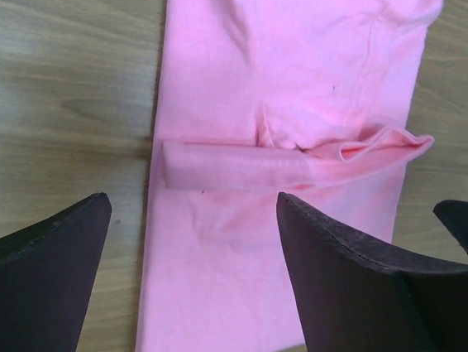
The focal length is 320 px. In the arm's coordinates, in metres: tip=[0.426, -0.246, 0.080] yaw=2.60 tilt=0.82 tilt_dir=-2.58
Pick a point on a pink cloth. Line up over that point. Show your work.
Pink cloth: at (292, 56)
Where the gripper would land: (156, 176)
Error right in the image ≈ 0.096 m
Error up in the image ≈ 0.075 m
Image right, in the arm's axes = (cos(yaw), sin(yaw)) = (cos(2.60), sin(2.60)) = (-0.857, 0.516)
Image up, in the arm's axes = (-sin(yaw), cos(yaw)) = (-0.516, -0.857)
Move = error right * image right + error up * image up = 0.096 * (-0.857, 0.516) + 0.075 * (-0.516, -0.857) = (-0.121, -0.015) m
Goal = tip + move = (0.426, -0.246) + (-0.121, -0.015) = (0.305, -0.261) m
Length of the move = sqrt((-0.121)^2 + (-0.015)^2) = 0.122 m
Lined up before the move (within 0.02 m)? 0.122 >= 0.02, so no
